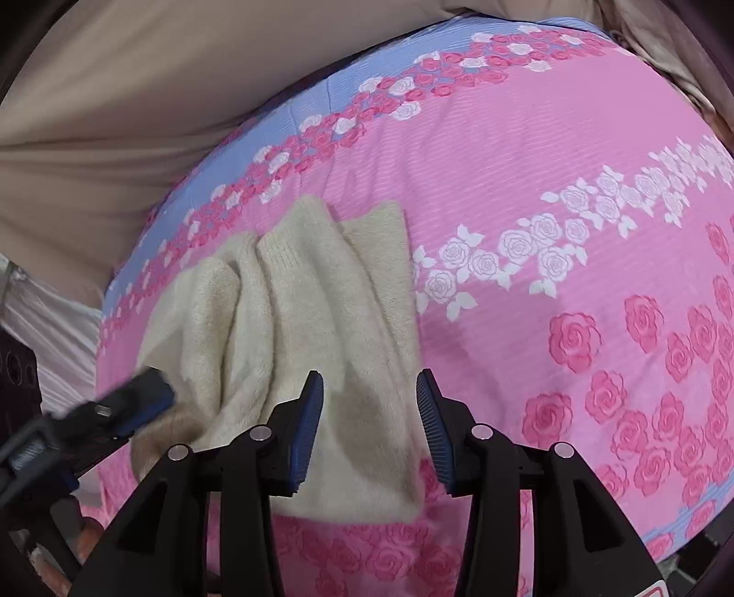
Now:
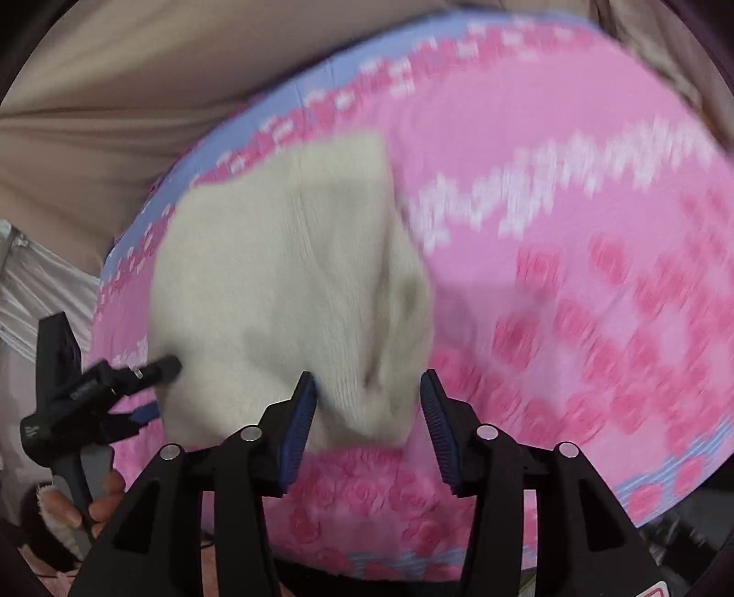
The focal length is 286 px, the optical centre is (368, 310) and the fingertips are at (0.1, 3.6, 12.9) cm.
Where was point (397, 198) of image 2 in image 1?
[413, 255]
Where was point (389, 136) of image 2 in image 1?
[397, 173]
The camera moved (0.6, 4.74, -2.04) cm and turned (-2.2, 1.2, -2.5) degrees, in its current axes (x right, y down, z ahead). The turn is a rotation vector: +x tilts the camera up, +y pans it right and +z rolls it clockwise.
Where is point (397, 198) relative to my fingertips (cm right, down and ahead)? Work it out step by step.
In image 1: (413, 255)
Lens distortion: too large to triangulate
Depth by eye ≈ 23.3 cm
Right of the camera ≈ 2.5 cm
Down from the camera ≈ -9.7 cm
Offset = (right, down, depth) - fingertips = (2.5, -9.7, 23.3) - (0.1, 3.6, 12.9) = (2.4, -13.3, 10.4) cm
If I closed now, would that point be between the fingertips? no
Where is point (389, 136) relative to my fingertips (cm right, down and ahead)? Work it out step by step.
In image 1: (397, 173)
Lens distortion: too large to triangulate
Depth by eye ≈ 26.3 cm
Right of the camera ≈ 2.2 cm
Down from the camera ≈ -18.5 cm
Offset = (right, down, depth) - fingertips = (2.2, -18.5, 26.3) - (0.1, 3.6, 12.9) = (2.1, -22.1, 13.4) cm
If I closed now, would that point be between the fingertips? no
